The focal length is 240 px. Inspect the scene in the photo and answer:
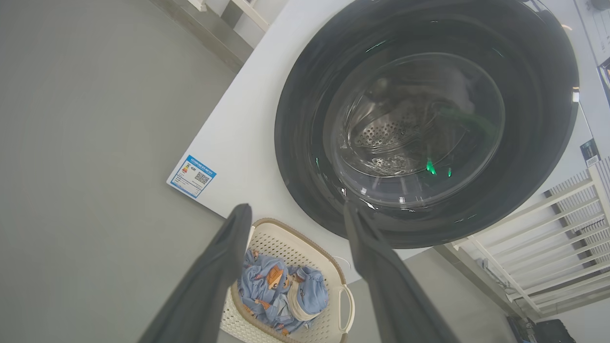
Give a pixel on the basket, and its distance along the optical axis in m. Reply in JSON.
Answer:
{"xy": [333, 273], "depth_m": 0.592}

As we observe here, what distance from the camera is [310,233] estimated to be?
0.589 meters

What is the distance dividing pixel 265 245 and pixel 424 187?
14.77 inches

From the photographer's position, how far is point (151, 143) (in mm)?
564

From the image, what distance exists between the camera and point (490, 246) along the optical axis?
65.65 inches

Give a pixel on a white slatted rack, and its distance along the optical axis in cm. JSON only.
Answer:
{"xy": [552, 249], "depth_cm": 160.1}

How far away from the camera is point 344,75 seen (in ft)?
1.168

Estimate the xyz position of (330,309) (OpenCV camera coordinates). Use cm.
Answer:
(5.7, 31.4, 54.9)

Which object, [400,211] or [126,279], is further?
[400,211]

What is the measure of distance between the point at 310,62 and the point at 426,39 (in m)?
0.165

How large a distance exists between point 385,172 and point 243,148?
0.294 m

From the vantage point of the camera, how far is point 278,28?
12.81 inches

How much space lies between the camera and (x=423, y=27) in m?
0.311

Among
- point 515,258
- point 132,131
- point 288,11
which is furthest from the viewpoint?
point 515,258

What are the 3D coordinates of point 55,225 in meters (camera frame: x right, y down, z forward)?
(-0.393, 0.086, 0.360)

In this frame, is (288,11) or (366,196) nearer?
(288,11)

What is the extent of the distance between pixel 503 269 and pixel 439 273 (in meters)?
0.738

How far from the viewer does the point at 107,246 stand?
0.393 meters

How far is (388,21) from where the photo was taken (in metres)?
0.300
